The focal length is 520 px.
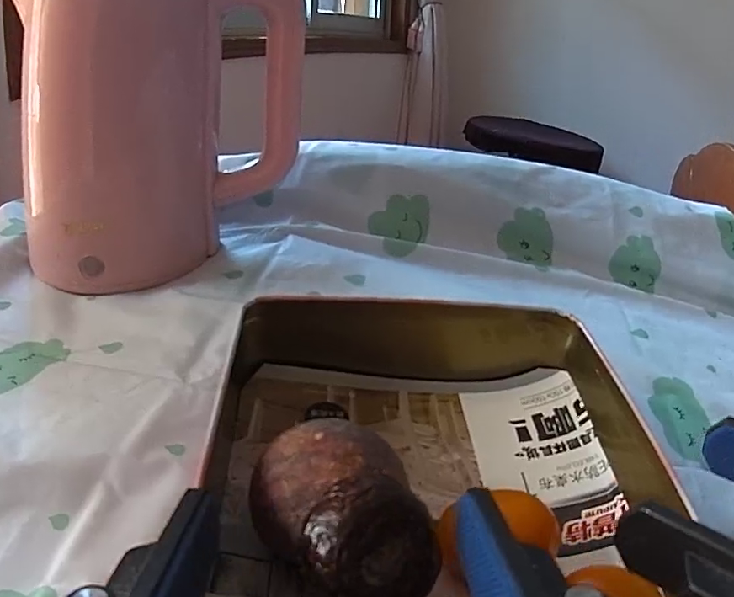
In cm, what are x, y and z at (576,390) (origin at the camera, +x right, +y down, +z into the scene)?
(9.6, 3.9, 21.8)

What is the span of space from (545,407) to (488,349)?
3.8cm

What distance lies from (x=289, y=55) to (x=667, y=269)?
31.8 cm

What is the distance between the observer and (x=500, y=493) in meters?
0.150

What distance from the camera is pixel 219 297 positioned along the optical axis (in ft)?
0.965

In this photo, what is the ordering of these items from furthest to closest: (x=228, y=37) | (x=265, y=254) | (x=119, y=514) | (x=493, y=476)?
1. (x=228, y=37)
2. (x=265, y=254)
3. (x=493, y=476)
4. (x=119, y=514)

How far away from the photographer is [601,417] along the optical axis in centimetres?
19.2

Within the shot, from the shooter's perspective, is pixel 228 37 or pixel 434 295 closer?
pixel 434 295

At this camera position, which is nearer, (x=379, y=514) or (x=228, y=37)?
(x=379, y=514)

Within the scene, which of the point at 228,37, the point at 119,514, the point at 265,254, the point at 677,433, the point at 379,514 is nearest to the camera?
the point at 379,514

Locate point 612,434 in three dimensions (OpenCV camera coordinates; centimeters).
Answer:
(9.8, 5.1, 18.2)

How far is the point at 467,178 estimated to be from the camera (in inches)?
15.30

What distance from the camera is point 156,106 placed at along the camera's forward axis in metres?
0.269

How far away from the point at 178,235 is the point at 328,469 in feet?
0.744

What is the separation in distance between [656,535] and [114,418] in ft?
0.662

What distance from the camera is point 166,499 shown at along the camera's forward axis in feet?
0.538

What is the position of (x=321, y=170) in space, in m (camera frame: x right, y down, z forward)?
(-0.034, -0.100, 0.392)

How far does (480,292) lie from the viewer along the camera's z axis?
1.072 ft

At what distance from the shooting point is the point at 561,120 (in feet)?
7.484

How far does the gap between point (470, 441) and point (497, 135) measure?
193.0 cm

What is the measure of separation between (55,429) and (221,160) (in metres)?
0.231

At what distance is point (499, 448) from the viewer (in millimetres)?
205

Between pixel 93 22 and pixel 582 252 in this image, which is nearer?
pixel 93 22
